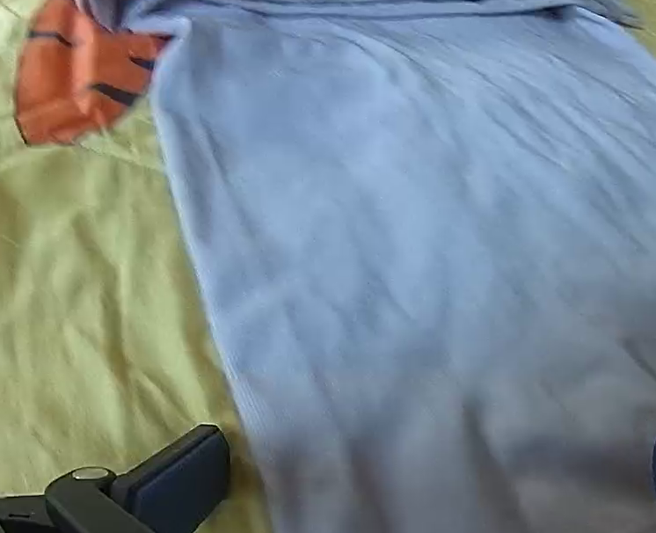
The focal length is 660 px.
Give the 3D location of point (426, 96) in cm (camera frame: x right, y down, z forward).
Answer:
(4.0, -7.1, 26.4)

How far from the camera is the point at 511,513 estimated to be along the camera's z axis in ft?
0.480

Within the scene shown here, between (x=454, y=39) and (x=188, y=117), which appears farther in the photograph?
(x=454, y=39)

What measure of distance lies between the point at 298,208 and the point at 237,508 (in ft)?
0.332

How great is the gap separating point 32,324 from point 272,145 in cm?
10.6

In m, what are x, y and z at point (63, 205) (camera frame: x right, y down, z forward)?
(-0.084, -0.019, 0.195)

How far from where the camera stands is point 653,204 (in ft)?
0.804

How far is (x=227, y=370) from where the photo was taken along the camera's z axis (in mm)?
164

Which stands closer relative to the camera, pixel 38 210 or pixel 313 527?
pixel 313 527

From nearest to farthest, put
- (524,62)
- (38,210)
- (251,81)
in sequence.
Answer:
(38,210) → (251,81) → (524,62)

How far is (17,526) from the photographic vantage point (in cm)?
8.8

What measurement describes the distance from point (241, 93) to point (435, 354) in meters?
0.132

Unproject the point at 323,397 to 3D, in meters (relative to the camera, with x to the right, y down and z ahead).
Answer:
(-0.002, 0.032, 0.160)

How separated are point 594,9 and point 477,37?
11.5cm

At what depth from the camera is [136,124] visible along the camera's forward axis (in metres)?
0.230

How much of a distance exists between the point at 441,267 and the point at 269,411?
7.4 centimetres

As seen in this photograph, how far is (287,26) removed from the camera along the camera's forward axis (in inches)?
11.62

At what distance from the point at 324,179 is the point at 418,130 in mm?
49

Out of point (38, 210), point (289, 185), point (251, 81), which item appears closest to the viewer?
point (38, 210)

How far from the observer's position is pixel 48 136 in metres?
0.216

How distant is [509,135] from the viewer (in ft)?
0.835

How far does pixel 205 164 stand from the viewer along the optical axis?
21.7cm
